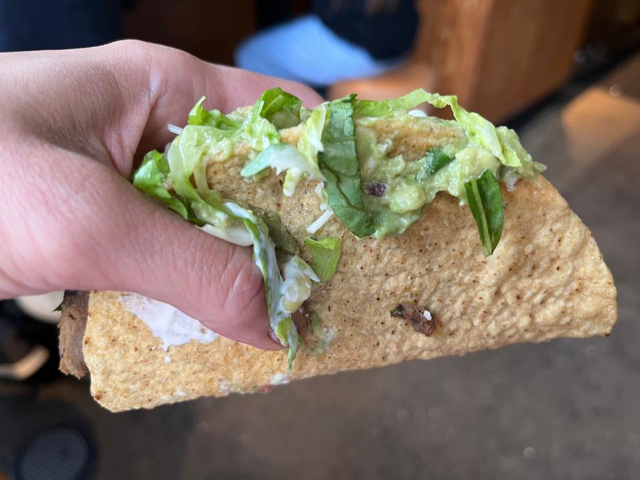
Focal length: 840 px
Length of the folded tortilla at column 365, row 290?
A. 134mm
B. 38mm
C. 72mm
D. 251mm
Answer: A
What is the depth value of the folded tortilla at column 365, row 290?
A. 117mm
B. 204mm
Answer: B
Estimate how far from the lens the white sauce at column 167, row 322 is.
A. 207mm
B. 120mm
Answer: A
